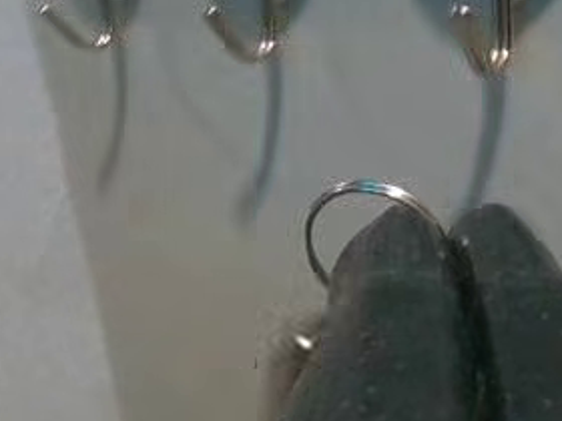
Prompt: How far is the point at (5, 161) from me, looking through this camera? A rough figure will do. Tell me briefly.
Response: Roughly 33 centimeters from the viewpoint.

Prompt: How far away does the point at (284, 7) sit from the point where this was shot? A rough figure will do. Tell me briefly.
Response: 20 centimeters, roughly.

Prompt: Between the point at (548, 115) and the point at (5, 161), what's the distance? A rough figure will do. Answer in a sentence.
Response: I'd say 23 centimeters.

